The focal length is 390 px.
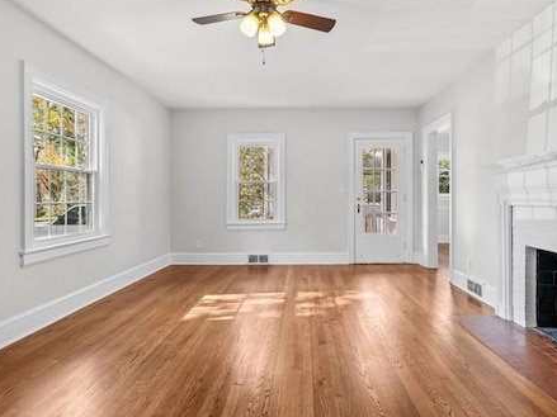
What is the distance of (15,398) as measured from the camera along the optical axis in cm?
227

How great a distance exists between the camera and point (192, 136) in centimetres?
665

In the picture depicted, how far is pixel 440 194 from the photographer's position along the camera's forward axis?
9.54 meters

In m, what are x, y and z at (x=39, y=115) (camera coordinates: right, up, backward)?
(-2.11, 0.83, -3.60)

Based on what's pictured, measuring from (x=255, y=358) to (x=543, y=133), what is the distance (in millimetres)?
2845

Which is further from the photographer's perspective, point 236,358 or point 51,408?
point 236,358

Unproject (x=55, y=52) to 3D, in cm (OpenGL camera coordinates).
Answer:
(-201, 141, -364)

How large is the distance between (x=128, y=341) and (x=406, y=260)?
463 cm

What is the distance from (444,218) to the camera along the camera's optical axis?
9.47 metres

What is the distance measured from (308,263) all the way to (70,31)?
4.53 meters

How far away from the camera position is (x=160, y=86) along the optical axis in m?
5.31

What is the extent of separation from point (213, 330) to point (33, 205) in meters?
1.80

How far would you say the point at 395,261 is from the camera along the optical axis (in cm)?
644

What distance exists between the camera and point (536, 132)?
10.4 feet

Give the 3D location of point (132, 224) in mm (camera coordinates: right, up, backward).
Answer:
(-1915, -215, -5315)

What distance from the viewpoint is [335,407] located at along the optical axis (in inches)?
82.3

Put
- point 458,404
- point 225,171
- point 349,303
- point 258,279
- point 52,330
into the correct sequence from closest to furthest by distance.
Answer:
1. point 458,404
2. point 52,330
3. point 349,303
4. point 258,279
5. point 225,171

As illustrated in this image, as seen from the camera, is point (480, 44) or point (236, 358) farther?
point (480, 44)

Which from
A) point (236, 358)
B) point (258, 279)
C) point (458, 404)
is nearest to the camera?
point (458, 404)

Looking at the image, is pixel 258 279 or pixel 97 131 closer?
pixel 97 131

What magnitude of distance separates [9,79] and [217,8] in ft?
5.54

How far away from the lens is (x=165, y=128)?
6464 millimetres

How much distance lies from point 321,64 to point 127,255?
3370mm
